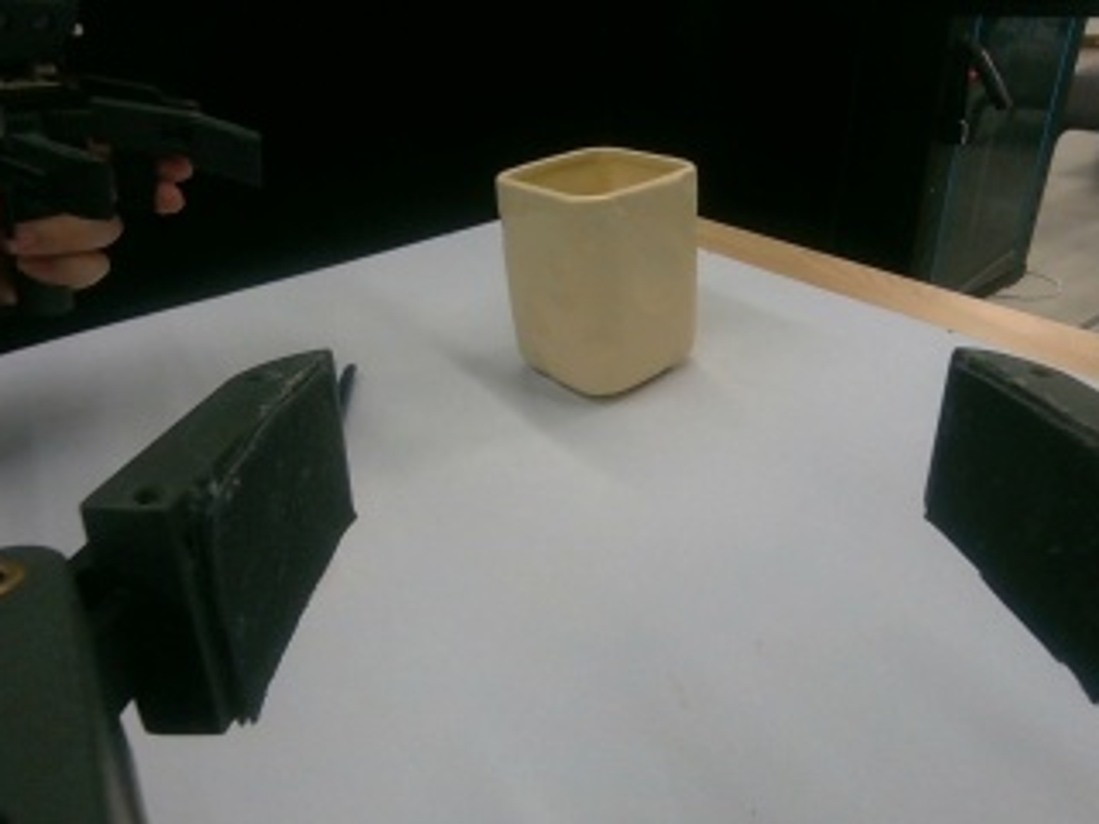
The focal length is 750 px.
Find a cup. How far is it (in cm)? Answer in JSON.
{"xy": [595, 204], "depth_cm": 33.8}
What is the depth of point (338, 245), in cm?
77.0
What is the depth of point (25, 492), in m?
0.36
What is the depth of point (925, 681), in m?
0.24
